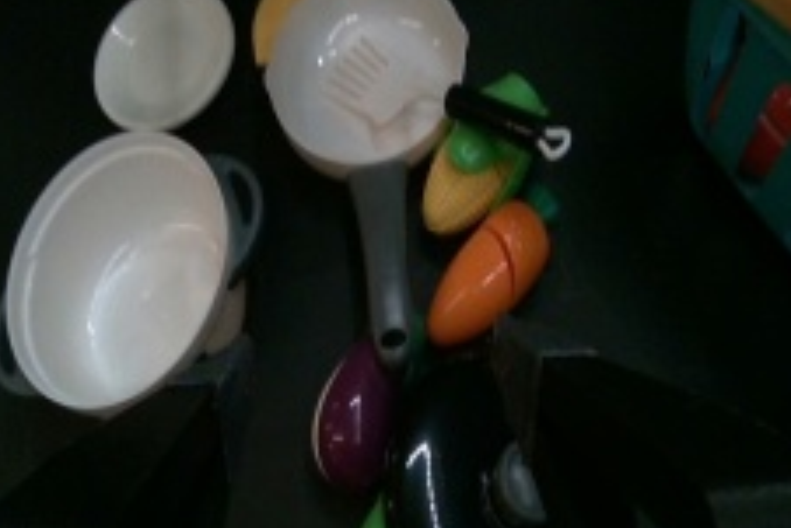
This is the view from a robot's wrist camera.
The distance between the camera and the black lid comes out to 9 in.
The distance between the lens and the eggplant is 10 in.
